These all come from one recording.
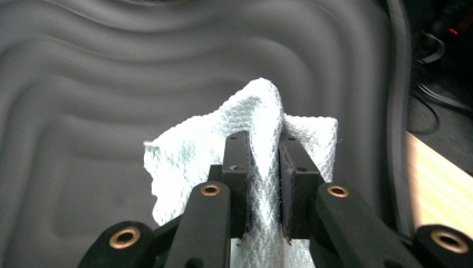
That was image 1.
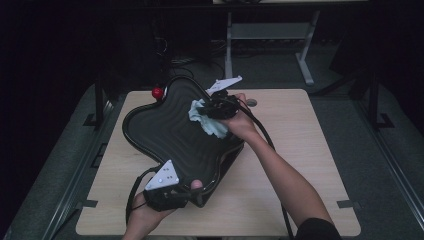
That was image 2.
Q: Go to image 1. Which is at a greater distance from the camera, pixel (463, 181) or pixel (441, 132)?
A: Pixel (441, 132).
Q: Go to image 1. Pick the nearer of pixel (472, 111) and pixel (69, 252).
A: Pixel (69, 252).
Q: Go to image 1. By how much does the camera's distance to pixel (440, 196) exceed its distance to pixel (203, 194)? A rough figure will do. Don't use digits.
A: Two hundred fourteen millimetres.
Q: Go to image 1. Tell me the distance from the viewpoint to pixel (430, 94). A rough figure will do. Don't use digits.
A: One thousand four hundred six millimetres.
